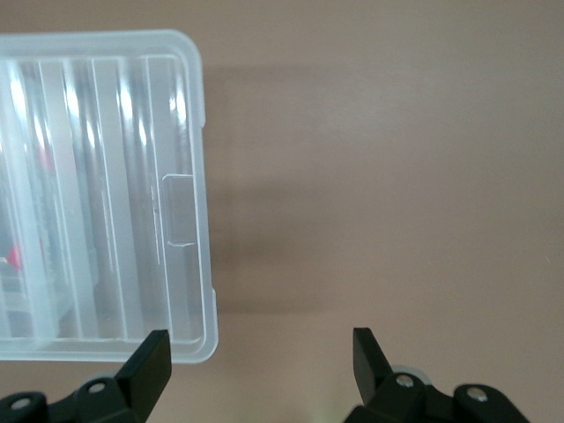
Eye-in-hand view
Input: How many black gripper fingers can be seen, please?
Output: Two gripper fingers.
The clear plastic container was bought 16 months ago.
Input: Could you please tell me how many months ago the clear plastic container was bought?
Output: The clear plastic container was bought 16 months ago.
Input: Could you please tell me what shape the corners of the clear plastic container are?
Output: The corners of the clear plastic container are rounded.
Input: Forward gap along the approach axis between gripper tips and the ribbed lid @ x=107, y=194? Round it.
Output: Looks like 29 centimetres.
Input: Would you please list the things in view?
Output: A clear plastic container with something red inside and two black gripper fingers are in view above a plain tan surface.
